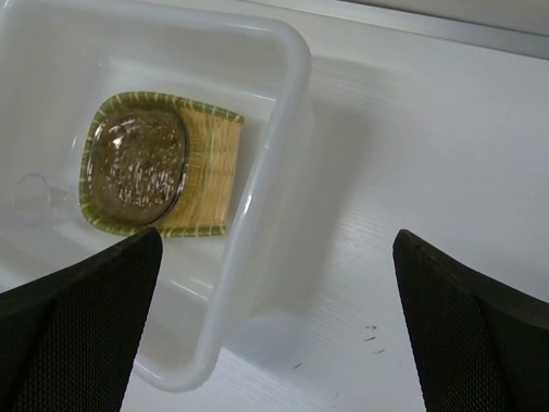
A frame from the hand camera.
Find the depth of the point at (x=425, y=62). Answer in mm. 407 mm.
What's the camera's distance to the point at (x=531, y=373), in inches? 2.5 in.
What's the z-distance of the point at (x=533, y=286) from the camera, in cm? 35.6 cm.
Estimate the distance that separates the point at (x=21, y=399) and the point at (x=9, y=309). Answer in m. 0.016 m.
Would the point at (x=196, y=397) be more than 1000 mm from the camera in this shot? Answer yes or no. No.
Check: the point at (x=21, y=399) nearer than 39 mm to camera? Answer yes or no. No.
